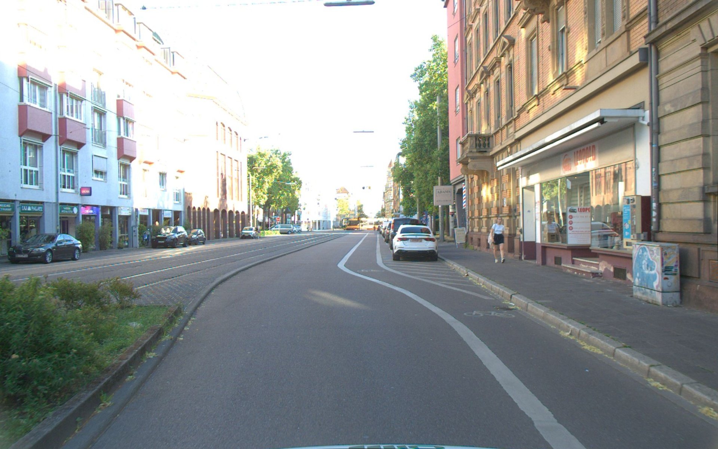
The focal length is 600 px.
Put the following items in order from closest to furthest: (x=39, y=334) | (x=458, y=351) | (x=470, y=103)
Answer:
(x=39, y=334) → (x=458, y=351) → (x=470, y=103)

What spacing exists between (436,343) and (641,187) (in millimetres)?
6657

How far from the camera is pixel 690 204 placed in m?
10.5

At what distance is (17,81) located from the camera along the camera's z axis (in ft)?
108

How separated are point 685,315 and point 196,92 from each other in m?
67.6

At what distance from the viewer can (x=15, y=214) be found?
107ft

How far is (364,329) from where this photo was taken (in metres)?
9.06

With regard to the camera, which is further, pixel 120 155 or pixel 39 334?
pixel 120 155

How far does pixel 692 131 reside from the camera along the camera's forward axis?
1032cm

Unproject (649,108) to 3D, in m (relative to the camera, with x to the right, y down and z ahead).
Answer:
(5.61, -2.11, 11.91)

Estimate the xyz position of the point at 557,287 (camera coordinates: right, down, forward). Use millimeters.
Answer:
(4290, 1421, 13494)

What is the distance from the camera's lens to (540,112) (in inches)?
775

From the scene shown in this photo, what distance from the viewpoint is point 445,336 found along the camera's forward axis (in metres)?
8.52

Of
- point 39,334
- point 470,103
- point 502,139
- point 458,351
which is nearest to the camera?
point 39,334

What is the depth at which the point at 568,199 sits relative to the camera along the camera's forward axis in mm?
19748

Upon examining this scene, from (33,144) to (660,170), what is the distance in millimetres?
33439

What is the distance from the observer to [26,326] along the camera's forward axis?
4704mm

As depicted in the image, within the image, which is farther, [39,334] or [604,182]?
[604,182]

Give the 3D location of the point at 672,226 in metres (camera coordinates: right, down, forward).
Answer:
(5.66, 0.09, 11.11)

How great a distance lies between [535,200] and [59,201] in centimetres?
2932

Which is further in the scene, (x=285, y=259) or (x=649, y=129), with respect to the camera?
(x=285, y=259)

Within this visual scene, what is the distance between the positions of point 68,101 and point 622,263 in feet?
114

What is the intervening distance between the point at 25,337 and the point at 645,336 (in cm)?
702
